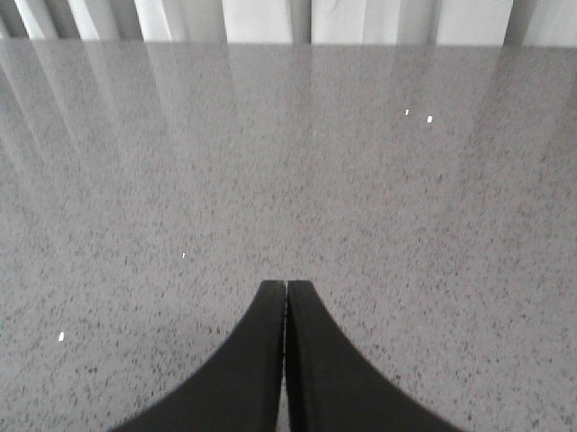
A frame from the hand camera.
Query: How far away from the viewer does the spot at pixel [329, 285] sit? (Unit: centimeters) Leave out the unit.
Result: 33.6
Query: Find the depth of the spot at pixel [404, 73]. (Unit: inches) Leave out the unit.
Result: 23.3
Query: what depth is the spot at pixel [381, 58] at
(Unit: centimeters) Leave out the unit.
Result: 62.8
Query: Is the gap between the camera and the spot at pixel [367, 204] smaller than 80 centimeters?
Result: yes
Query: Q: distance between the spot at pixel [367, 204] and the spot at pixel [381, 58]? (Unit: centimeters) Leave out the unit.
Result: 31.2
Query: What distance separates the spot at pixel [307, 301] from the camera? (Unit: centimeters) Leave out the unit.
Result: 9.9
